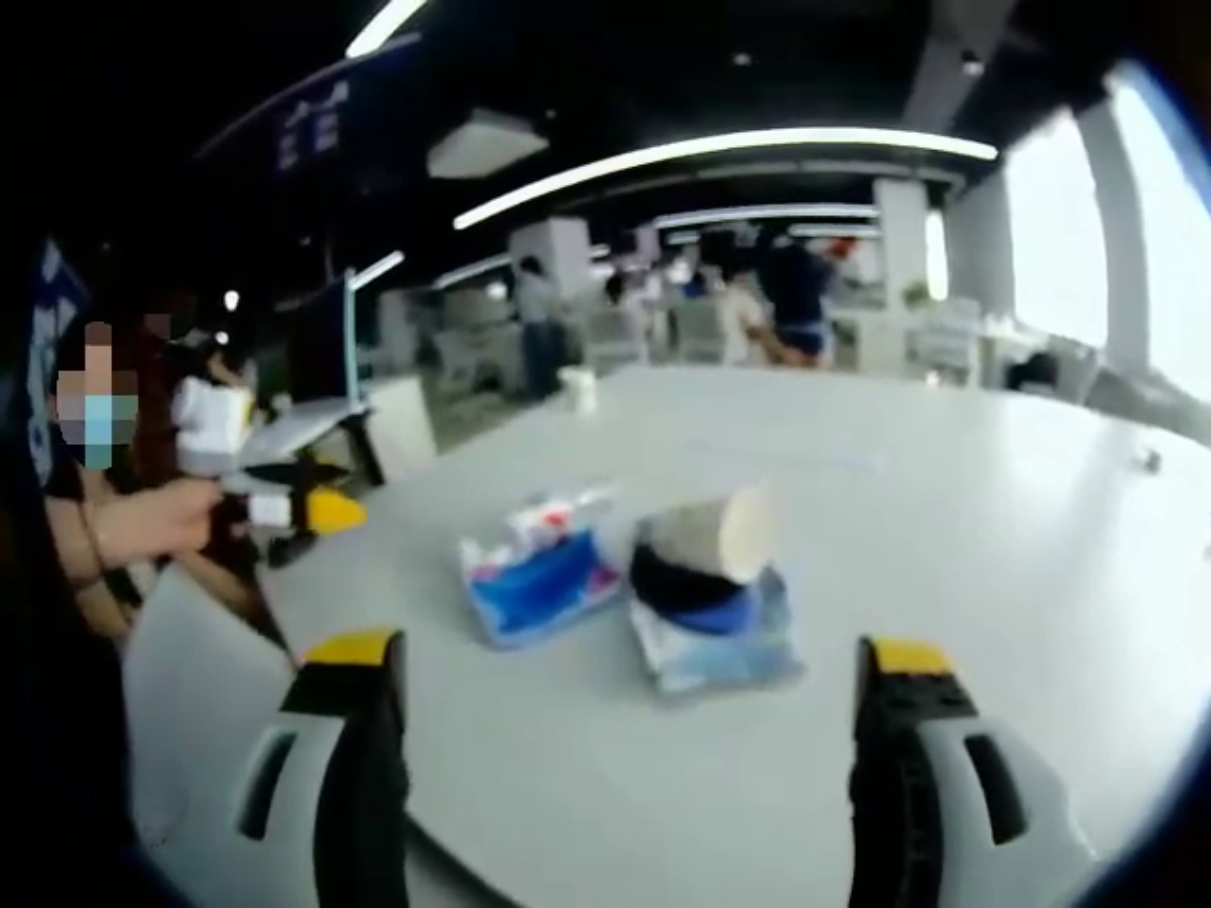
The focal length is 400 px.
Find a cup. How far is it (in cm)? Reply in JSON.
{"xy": [721, 538], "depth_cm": 27.0}
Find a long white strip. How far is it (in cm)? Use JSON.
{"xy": [608, 161], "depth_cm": 342.6}
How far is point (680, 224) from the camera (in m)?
4.97
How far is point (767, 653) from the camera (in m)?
0.24
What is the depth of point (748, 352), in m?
2.65
